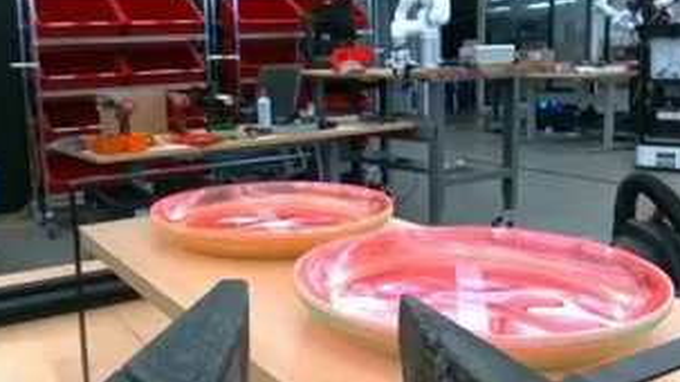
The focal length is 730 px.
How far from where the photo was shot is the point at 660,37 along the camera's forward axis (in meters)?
5.57

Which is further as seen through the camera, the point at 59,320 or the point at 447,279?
the point at 59,320

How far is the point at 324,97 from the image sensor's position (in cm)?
408.1

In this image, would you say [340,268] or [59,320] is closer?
[340,268]

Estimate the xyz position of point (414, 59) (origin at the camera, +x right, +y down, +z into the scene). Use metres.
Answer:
(0.348, -0.642, 3.617)

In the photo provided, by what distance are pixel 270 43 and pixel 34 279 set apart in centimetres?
400.3

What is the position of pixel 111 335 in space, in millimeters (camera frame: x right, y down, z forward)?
(-217, 137, 666)

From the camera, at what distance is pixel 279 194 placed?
529mm

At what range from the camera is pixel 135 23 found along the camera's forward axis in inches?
164.13

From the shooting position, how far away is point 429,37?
3.57m

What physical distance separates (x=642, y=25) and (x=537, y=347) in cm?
587.4

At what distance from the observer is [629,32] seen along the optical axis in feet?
18.87

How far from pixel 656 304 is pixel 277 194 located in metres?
0.30

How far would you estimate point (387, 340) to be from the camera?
0.902 ft

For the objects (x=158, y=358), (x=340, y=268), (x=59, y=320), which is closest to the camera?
(x=158, y=358)

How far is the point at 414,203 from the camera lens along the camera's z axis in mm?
4372

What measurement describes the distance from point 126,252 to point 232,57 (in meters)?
4.15

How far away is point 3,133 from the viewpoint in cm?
420.9

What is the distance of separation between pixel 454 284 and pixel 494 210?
13.108 ft

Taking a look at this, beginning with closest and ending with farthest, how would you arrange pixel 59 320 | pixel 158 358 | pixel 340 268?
pixel 158 358 → pixel 340 268 → pixel 59 320

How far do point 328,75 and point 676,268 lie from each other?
227.3 cm

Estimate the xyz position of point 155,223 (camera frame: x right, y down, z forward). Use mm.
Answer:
(-116, 20, 443)
